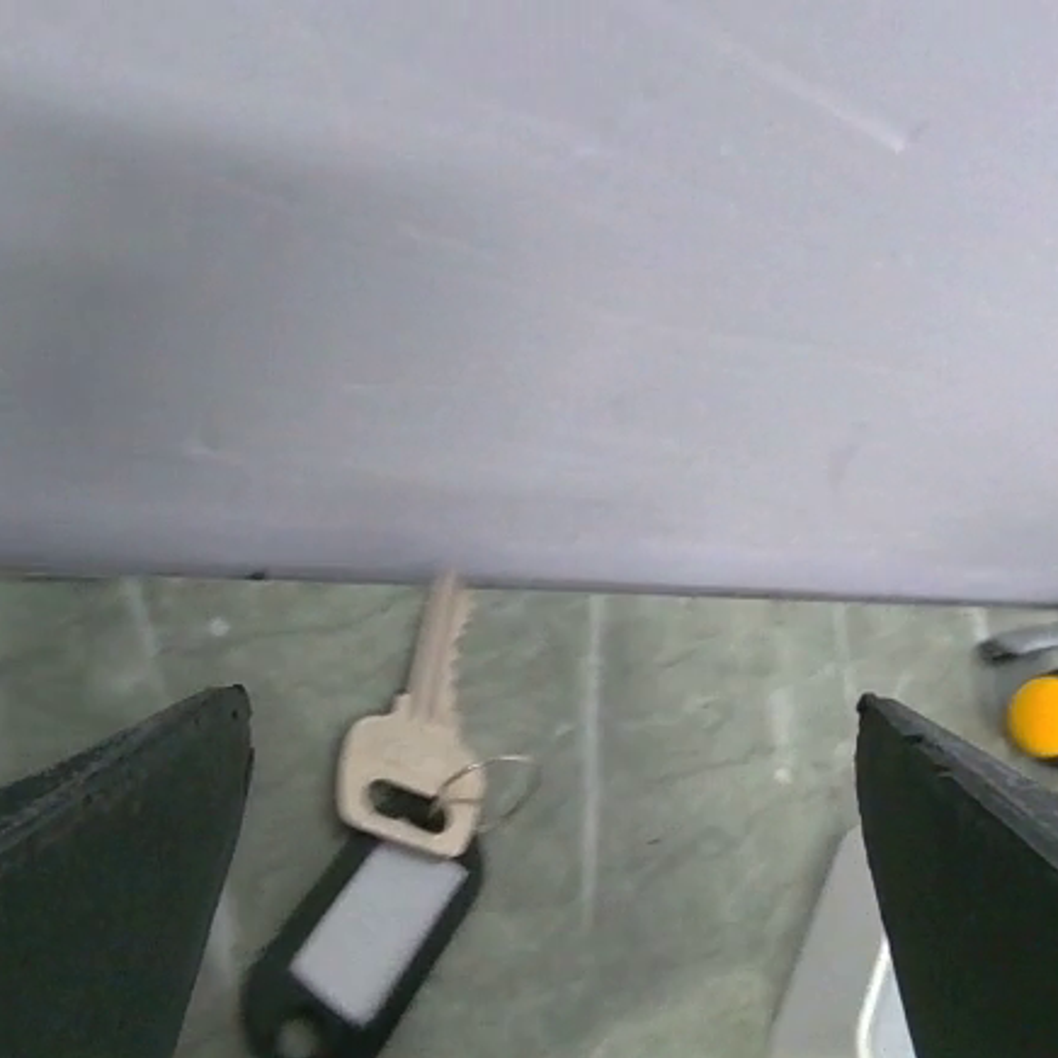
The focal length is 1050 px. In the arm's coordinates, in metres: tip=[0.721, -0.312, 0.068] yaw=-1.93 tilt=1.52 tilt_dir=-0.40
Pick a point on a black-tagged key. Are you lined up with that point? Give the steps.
Black-tagged key: pixel (394, 765)
Where the gripper would land, going straight down: (421, 793)
Offset right in the picture ≈ -0.006 m
Offset up in the picture ≈ 0.003 m
Picture right, in the arm's axes = (cos(yaw), sin(yaw)) = (cos(-1.93), sin(-1.93)) = (-0.352, -0.936)
Picture up, in the arm's axes = (-sin(yaw), cos(yaw)) = (0.936, -0.352)
Move = offset right × picture right + offset up × picture up = -0.006 × (-0.352, -0.936) + 0.003 × (0.936, -0.352) = (0.005, 0.005) m
Goal = tip + move = (0.721, -0.312) + (0.005, 0.005) = (0.726, -0.307) m
Distance to move = √(0.005² + 0.005²) = 0.007 m
Lined up (within 0.02 m)? 0.007 < 0.02, so yes
